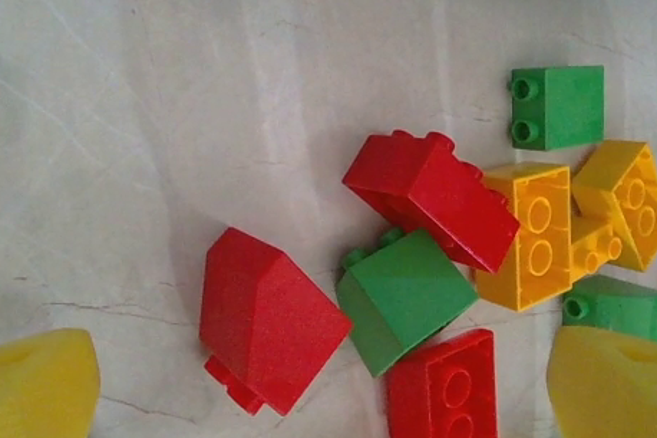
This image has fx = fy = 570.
[request] Please say whether the red lego near x=273, y=329 appears left or right of the red sloped plastic brick near x=442, y=409 in the photo.
[reply] left
[request] In the picture, would the green brick near x=557, y=101 be moved right or left to get to the red sloped plastic brick near x=442, y=409?
[reply] left
[request] Is the red lego near x=273, y=329 narrow enough relative to a 0.7 in gripper opening? Reply YES or NO.
[reply] NO
[request] Moving the red lego near x=273, y=329 toward the red sloped plastic brick near x=442, y=409: up or down, as seen in the picture?
[reply] down
